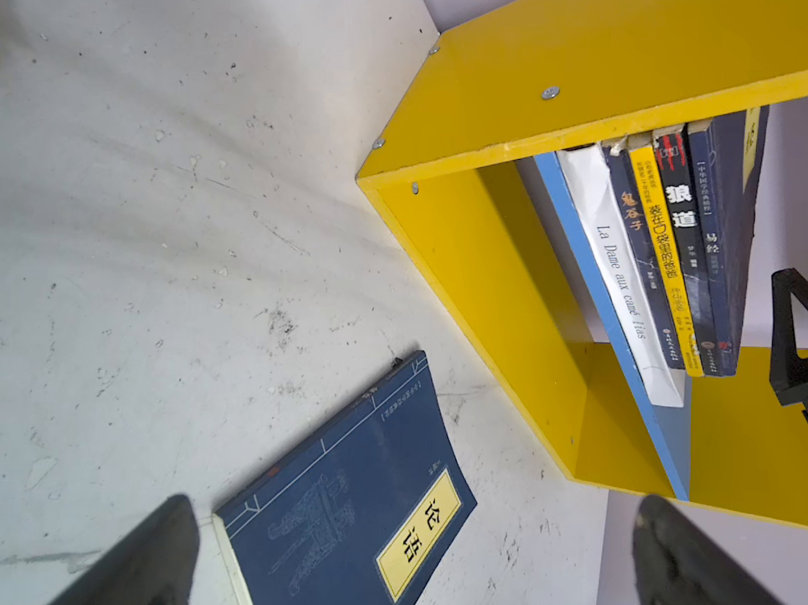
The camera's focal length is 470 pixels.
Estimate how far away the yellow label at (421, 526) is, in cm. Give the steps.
Actual size ≈ 8.6 cm
Endpoints: (384, 582), (452, 483)
Size in pixels = √((452 − 384)² + (582 − 483)²) = 120 px
Distance = focal length × actual size ÷ size in pixels = 470 × 8.6 ÷ 120 = 33.7 cm
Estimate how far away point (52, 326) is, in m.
0.189
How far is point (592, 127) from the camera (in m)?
0.238
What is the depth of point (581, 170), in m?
0.259
